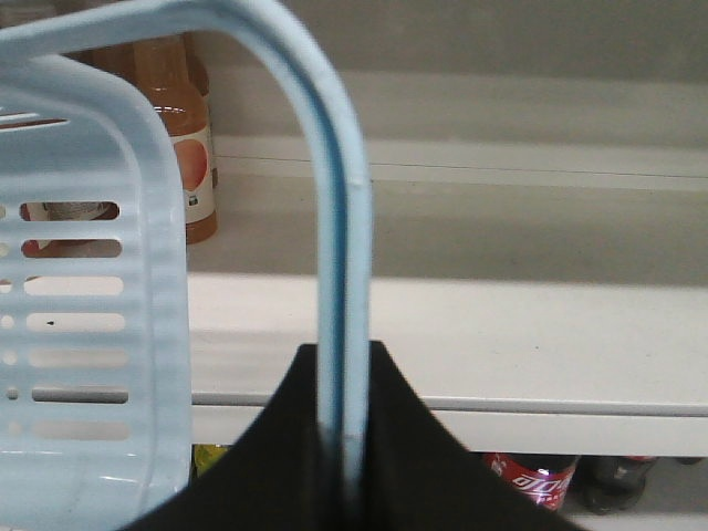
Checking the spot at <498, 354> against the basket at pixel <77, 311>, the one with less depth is the basket at pixel <77, 311>.
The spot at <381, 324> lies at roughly 0.434m from the camera.
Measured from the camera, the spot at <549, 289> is 0.483m away.
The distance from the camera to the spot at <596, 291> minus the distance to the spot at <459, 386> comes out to 0.102m.
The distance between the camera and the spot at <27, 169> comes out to 0.239m.
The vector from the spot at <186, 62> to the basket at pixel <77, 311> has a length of 0.301m.
